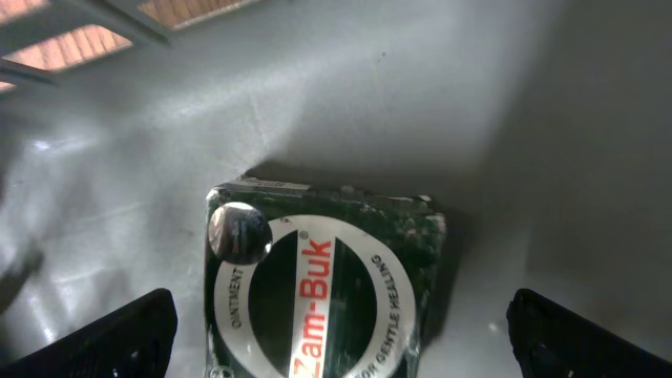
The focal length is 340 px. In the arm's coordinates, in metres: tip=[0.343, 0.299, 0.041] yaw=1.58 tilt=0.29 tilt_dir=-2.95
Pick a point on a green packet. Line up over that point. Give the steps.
Green packet: at (316, 313)
Spot straight below the gripper: (335, 310)
Offset right in the image ≈ -0.005 m
Offset up in the image ≈ 0.003 m
Image right, in the arm's axes = (cos(yaw), sin(yaw)) = (cos(1.58), sin(1.58)) = (-0.009, 1.000)
Image up, in the arm's axes = (-sin(yaw), cos(yaw)) = (-1.000, -0.009)
Move = offset right × image right + offset up × image up = -0.005 × (-0.009, 1.000) + 0.003 × (-1.000, -0.009) = (-0.003, -0.005) m
New position = tip + move = (0.343, 0.299) + (-0.003, -0.005) = (0.340, 0.294) m
Distance to move = √((-0.003)² + (-0.005)²) = 0.006 m
Lined up to begin with (within 0.02 m)? 0.006 < 0.02, so yes
